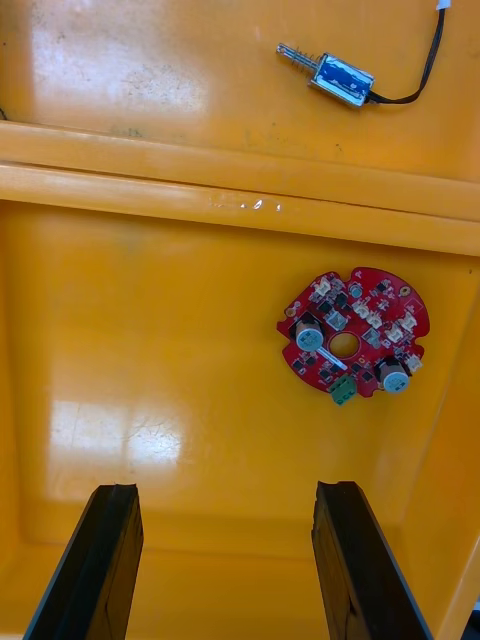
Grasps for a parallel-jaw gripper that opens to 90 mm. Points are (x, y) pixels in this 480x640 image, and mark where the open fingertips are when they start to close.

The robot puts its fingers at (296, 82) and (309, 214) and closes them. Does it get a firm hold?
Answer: No

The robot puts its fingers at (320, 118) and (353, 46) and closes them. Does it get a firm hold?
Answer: Yes

